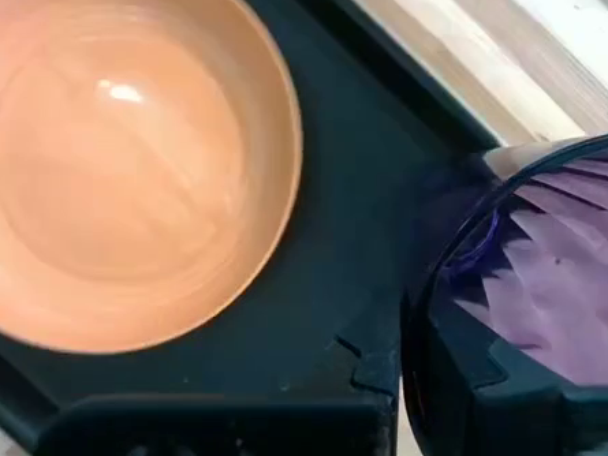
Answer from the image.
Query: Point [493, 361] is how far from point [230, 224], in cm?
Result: It's about 25.2cm.
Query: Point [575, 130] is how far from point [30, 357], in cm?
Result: It's about 40.8cm.
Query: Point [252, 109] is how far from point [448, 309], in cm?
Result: It's about 23.7cm.
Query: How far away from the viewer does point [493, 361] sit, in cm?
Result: Approximately 6.4cm.
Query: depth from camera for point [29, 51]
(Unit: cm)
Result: 30.9cm, roughly.
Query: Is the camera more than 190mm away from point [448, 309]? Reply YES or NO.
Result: NO
